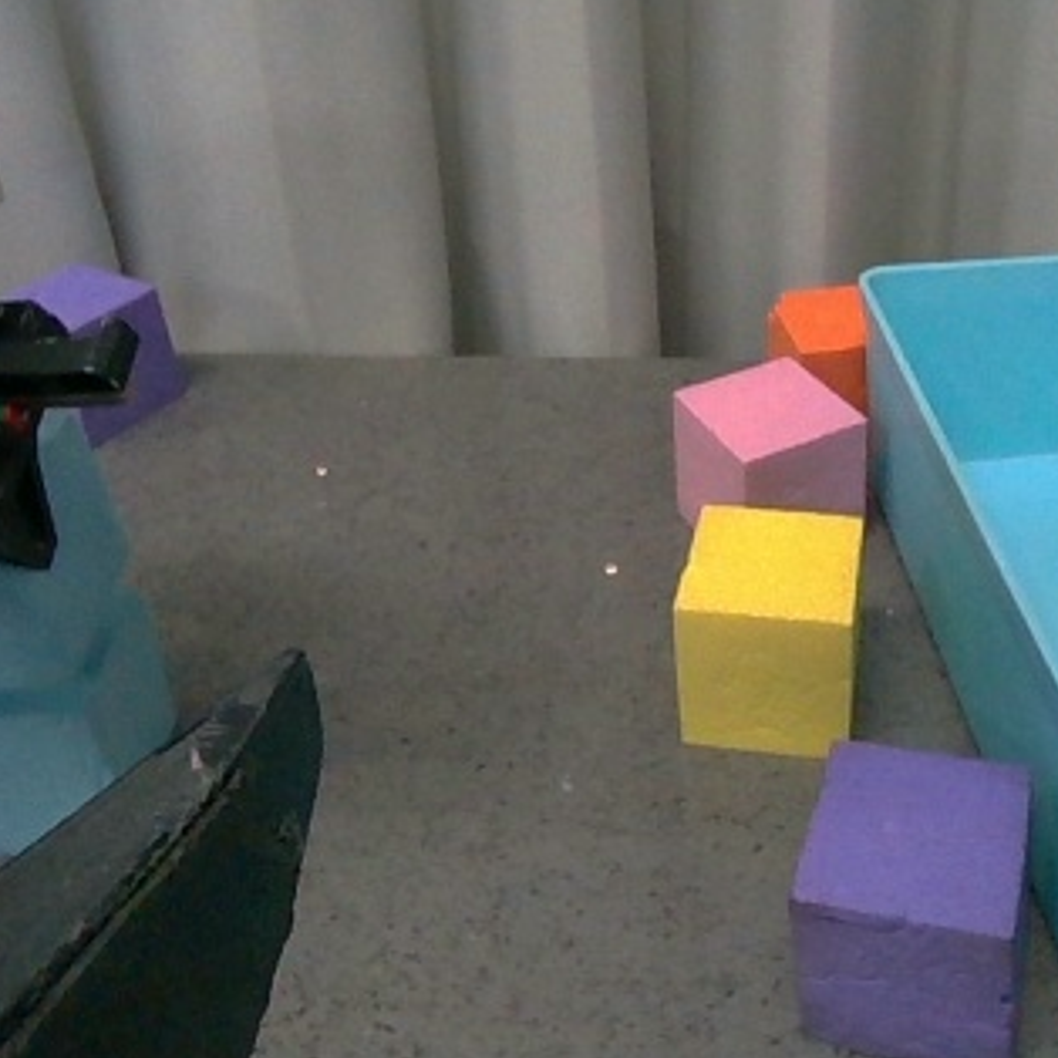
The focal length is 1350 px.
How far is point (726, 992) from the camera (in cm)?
38.2
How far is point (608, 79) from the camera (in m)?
0.642
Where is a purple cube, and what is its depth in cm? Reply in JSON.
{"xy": [908, 894], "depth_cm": 34.0}
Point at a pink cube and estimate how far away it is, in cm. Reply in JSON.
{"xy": [766, 436], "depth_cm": 52.4}
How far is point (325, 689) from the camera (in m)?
0.494
